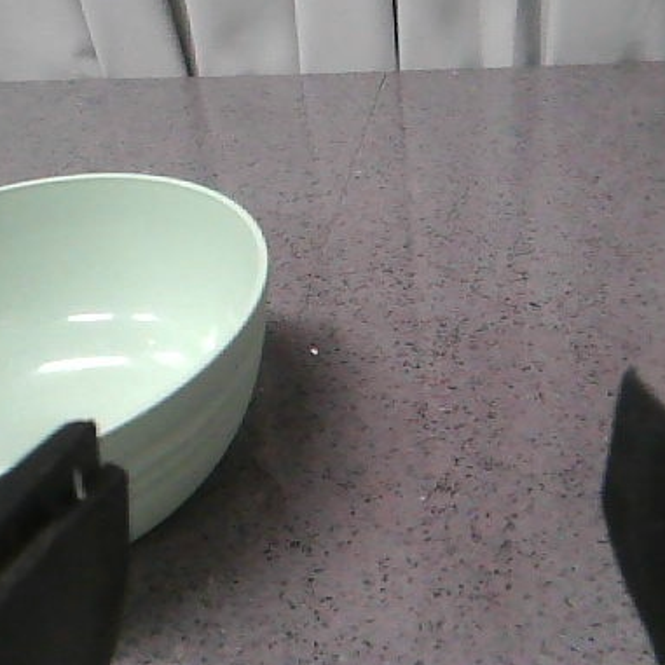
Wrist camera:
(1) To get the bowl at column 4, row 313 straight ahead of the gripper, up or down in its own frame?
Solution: down
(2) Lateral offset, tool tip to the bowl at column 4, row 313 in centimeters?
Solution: left: 16.5
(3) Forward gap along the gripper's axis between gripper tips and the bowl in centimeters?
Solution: 27.2
